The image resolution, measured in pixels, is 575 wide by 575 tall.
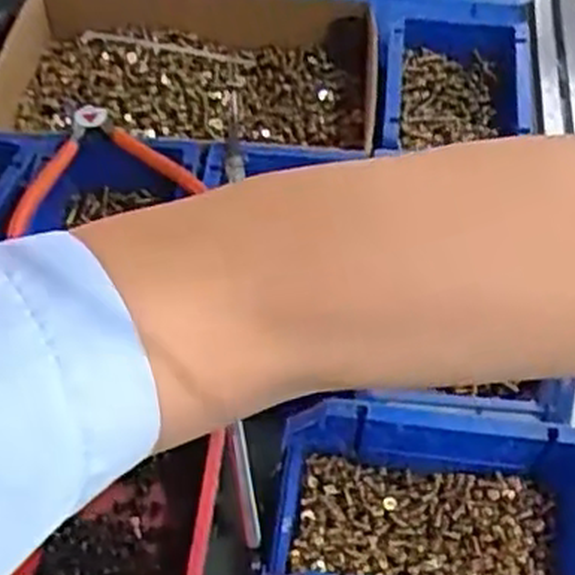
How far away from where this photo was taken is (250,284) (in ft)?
0.755

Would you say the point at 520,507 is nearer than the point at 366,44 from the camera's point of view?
Yes

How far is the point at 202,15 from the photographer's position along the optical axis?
68.9 cm

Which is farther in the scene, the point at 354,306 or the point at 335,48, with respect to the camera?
the point at 335,48

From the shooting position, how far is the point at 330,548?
44.3 cm

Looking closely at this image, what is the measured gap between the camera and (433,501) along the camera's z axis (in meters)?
0.475

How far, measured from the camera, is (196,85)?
0.681m

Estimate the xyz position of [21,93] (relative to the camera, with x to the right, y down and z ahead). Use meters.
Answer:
(-0.197, -0.143, 0.674)

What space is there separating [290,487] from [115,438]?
0.822 ft

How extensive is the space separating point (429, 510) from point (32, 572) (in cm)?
21.2

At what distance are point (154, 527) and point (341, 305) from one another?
0.297 meters

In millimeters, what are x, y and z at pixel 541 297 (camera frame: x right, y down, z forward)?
(61, 3, 211)

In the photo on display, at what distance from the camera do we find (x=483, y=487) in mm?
470

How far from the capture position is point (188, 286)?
9.39 inches

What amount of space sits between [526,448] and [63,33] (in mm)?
490

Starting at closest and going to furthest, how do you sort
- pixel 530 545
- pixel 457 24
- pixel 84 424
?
1. pixel 84 424
2. pixel 530 545
3. pixel 457 24

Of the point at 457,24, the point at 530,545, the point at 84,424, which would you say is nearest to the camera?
the point at 84,424

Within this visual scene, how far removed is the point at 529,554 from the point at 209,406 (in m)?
0.256

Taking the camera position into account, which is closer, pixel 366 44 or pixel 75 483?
pixel 75 483

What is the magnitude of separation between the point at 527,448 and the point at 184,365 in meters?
0.266

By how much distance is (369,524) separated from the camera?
46.4 cm

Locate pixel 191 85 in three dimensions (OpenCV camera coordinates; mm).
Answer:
(-71, -150, 676)

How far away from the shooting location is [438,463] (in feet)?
1.552
